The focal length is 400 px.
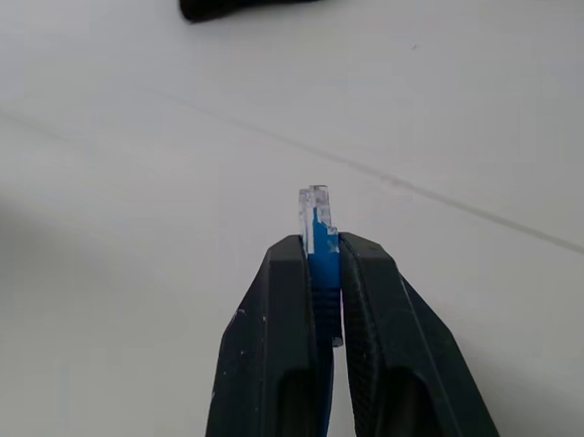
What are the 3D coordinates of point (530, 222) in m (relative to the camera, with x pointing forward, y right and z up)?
(0.185, 0.109, -0.002)

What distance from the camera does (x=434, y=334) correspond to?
0.213 ft

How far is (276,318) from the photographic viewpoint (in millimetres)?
65

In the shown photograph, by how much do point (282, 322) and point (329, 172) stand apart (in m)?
0.157

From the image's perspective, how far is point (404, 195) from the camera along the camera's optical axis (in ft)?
0.658

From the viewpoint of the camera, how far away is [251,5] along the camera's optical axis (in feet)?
1.165

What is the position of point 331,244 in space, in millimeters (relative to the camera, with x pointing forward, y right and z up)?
(89, 9, -6)

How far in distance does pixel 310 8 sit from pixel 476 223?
0.811ft

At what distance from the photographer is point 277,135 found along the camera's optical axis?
23.9 cm

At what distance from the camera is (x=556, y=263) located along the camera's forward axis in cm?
17.1

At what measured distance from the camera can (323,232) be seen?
0.090 metres

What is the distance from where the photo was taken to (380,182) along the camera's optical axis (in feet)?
0.682

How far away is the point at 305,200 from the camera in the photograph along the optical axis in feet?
0.316

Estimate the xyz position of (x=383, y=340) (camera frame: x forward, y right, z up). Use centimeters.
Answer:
(6.2, 1.4, -1.9)

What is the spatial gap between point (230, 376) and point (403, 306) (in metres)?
0.030
